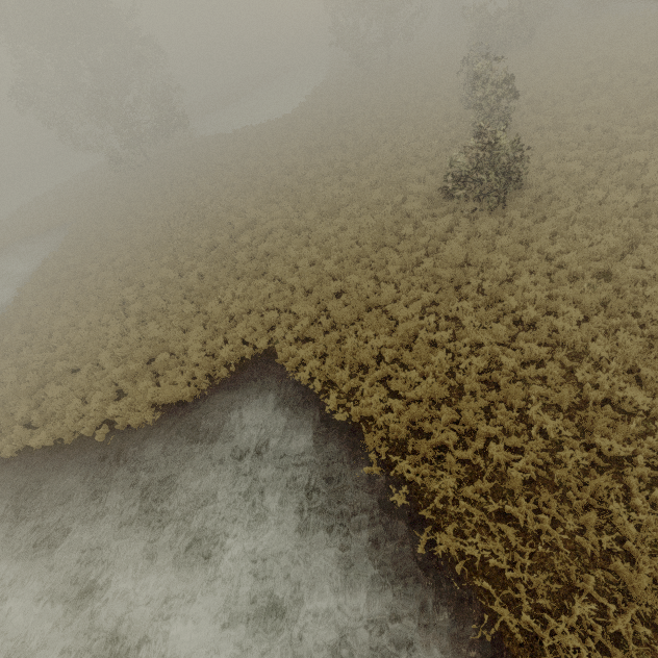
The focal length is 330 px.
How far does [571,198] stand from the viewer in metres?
12.6

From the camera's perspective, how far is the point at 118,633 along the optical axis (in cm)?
750

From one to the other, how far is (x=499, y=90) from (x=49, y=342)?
24.7 metres

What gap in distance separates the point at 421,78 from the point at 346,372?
3455 centimetres

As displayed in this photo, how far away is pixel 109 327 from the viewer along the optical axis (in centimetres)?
1586

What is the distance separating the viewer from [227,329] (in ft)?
44.2

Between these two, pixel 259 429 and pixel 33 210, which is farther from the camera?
pixel 33 210

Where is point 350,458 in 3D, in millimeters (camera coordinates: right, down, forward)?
(547, 3323, 8569)

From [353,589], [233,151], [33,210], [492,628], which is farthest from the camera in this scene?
[33,210]

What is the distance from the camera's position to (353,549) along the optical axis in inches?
285

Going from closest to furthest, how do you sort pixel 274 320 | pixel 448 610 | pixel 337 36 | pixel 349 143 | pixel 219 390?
pixel 448 610 → pixel 219 390 → pixel 274 320 → pixel 349 143 → pixel 337 36

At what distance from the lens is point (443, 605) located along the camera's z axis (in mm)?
6186

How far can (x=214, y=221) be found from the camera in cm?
2070

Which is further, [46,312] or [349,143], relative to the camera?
[349,143]

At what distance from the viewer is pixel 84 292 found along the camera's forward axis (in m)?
19.7

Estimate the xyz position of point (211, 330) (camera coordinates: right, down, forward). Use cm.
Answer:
(-473, 6, 1342)

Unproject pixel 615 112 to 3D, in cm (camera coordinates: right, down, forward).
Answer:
(1383, -1043, 1607)

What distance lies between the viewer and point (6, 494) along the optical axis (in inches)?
434

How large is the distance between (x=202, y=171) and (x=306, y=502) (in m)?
30.1

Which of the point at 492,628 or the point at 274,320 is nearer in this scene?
the point at 492,628
